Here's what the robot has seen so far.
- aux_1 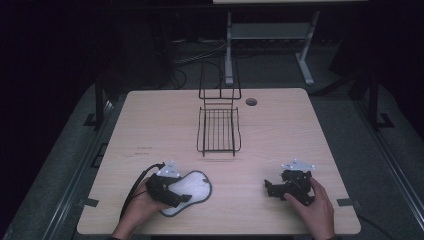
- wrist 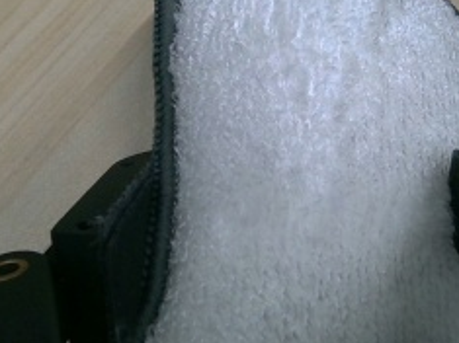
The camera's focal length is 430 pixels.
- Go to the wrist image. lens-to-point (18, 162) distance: 0.115m
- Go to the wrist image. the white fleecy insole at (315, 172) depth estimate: 0.092m
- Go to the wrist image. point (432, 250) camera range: 0.088m
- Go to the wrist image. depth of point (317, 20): 0.108m
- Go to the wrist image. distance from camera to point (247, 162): 0.092m
